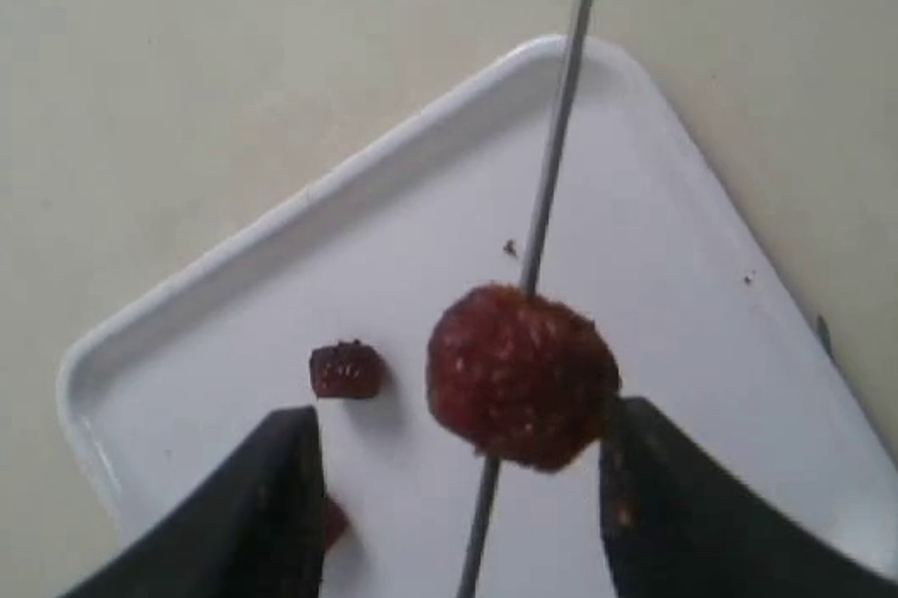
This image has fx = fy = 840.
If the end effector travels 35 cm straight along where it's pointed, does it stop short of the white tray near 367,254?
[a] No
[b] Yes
a

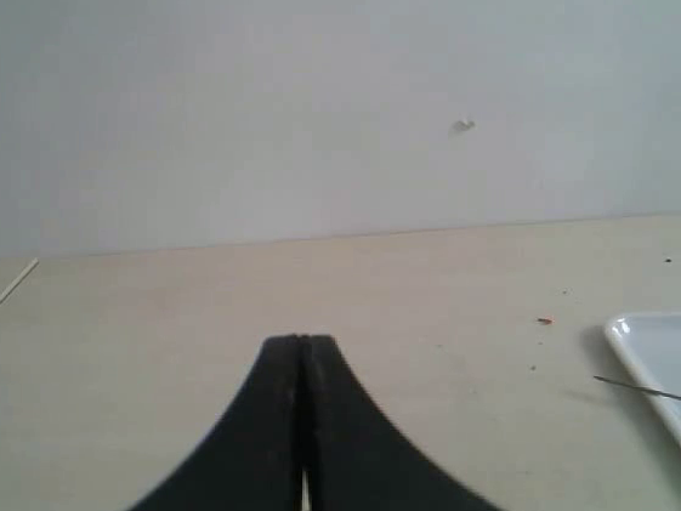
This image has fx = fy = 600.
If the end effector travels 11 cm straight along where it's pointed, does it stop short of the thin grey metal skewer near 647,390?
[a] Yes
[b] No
a

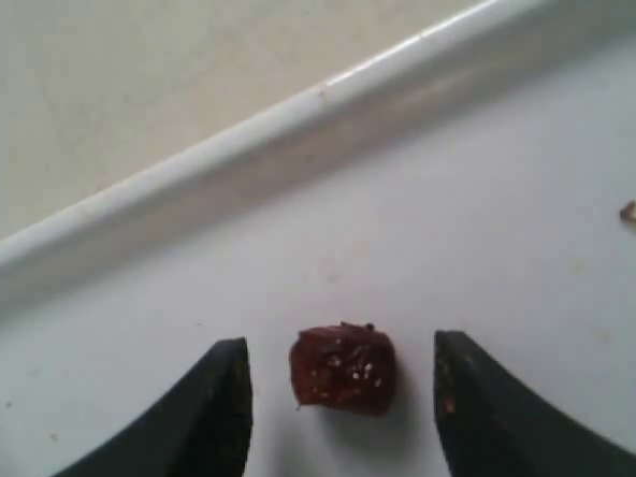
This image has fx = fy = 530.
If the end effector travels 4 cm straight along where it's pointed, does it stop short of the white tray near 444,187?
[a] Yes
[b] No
b

